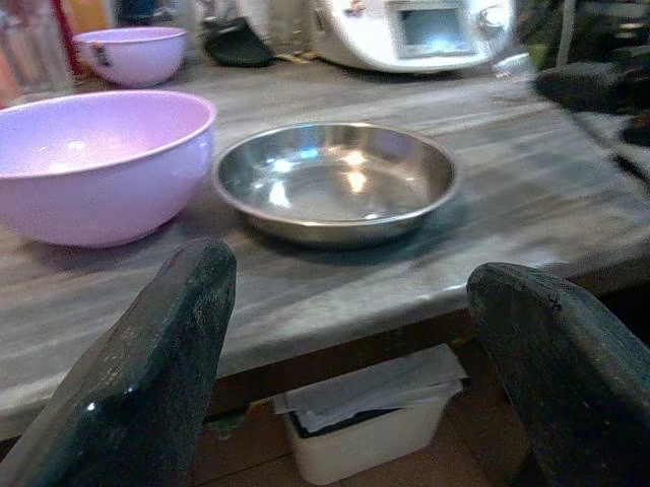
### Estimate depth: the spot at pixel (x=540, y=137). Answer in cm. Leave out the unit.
38.8

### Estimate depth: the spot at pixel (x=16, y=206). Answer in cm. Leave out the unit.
18.9

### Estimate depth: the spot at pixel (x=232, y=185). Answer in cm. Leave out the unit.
26.0

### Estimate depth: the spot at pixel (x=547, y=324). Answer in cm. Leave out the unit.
7.2

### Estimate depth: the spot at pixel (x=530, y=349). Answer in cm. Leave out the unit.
7.7

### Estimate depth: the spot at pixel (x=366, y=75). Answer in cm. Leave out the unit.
61.0

